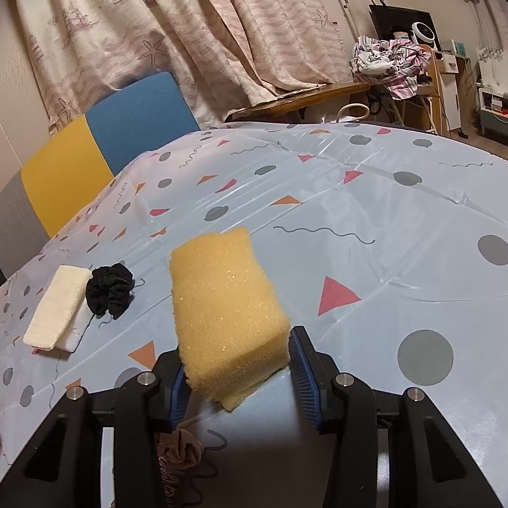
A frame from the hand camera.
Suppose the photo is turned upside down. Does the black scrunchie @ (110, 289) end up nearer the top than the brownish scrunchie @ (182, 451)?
no
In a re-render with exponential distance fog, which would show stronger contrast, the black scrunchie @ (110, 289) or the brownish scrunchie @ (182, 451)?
the brownish scrunchie
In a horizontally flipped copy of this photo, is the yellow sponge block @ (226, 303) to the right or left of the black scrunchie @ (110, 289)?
left
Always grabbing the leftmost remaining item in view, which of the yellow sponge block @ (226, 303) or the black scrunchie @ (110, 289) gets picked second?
the yellow sponge block
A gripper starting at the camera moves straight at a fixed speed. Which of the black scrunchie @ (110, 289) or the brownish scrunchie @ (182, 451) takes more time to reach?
the black scrunchie
